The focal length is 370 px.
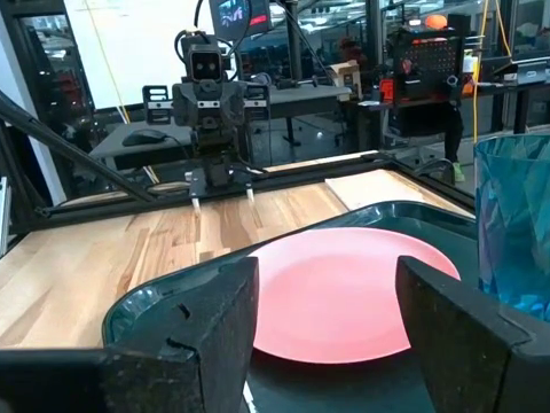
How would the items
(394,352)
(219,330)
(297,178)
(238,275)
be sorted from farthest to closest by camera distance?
(297,178)
(394,352)
(238,275)
(219,330)

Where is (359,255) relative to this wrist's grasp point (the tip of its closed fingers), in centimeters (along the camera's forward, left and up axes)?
(34.2, -8.7, -4.1)

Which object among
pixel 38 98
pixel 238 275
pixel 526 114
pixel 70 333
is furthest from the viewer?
pixel 38 98

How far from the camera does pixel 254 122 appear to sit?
0.604 meters

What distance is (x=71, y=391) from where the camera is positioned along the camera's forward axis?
1.42 inches

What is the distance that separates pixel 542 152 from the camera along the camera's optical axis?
0.294 meters

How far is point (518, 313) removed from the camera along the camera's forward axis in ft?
0.222

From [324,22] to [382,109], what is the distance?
4.900 ft

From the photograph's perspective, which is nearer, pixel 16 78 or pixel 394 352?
pixel 394 352

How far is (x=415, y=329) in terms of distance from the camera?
0.297 ft

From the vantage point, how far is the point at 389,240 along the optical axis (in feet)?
1.503

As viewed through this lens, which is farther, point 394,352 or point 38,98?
point 38,98

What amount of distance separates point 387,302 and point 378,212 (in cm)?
19.8

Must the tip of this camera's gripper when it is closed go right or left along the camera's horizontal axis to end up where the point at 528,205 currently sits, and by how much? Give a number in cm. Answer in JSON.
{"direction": "right", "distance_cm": 16.9}

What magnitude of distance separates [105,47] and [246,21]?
1.953m

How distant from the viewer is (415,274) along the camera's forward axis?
3.52 inches

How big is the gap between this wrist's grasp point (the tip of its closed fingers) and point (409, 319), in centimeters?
2.5

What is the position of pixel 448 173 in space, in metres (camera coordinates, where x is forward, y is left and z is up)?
(0.676, -0.326, 0.061)

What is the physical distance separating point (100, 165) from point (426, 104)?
2.335 meters

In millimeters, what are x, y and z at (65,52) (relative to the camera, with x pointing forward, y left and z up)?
(3100, 1694, 1253)

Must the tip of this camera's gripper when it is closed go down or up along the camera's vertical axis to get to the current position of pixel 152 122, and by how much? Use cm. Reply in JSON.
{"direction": "up", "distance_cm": 14.6}

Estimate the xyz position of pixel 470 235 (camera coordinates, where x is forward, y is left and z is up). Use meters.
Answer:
(0.457, -0.249, -0.037)

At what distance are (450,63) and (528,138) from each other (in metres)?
2.156

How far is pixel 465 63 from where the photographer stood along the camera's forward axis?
7.123 ft

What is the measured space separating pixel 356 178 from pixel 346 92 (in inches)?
21.77

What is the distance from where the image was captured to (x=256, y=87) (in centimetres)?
58.4

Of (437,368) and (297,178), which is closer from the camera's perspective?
(437,368)
